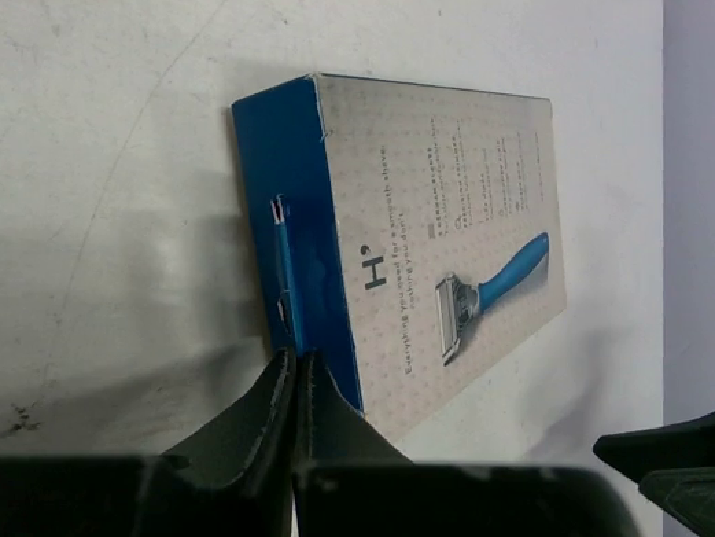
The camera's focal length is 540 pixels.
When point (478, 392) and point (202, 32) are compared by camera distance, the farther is point (478, 392).
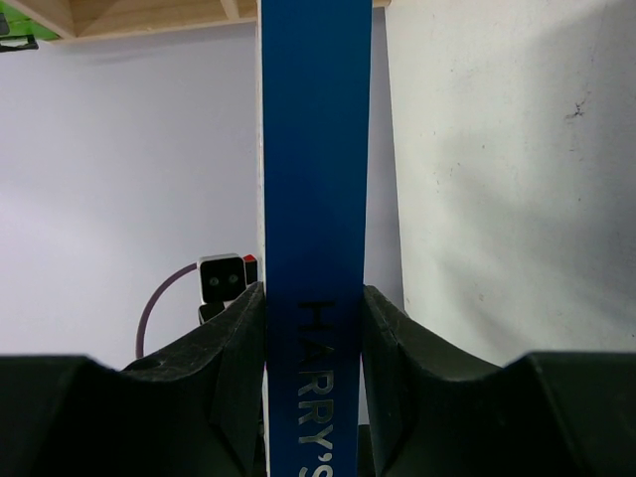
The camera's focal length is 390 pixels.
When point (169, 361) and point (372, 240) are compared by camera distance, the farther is point (372, 240).
